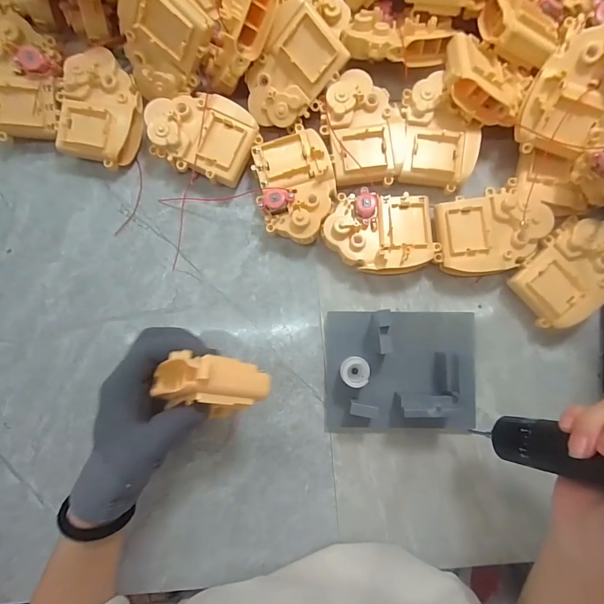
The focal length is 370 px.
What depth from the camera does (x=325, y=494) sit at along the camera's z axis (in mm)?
337

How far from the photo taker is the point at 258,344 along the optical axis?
35.4cm

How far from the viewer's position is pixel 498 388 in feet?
1.112

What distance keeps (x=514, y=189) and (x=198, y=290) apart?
1.024 feet

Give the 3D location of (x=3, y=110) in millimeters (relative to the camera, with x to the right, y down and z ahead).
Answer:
(-279, -178, 364)

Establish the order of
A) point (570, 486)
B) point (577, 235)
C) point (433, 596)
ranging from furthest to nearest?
point (577, 235) > point (433, 596) > point (570, 486)

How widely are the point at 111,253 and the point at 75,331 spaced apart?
0.083 meters

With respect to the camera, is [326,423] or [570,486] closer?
[570,486]

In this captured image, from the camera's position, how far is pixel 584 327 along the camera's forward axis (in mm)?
340

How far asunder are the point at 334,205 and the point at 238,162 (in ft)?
0.319

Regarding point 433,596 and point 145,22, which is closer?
point 433,596

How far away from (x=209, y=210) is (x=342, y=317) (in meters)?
0.169

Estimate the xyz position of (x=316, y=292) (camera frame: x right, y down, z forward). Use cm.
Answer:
(1.5, -0.9, 35.7)

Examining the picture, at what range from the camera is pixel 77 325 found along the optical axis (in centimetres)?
36.5

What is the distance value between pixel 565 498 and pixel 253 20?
439 mm

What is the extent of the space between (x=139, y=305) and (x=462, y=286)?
12.41 inches

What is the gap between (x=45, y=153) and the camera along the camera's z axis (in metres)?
0.391

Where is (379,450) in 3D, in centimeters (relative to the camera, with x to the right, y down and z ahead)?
(7.4, 14.1, 33.6)

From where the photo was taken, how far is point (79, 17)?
355mm

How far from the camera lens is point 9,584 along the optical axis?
35.6 cm

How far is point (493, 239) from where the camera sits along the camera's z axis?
32.1 cm

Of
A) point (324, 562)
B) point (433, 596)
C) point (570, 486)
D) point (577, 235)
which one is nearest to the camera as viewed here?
point (570, 486)
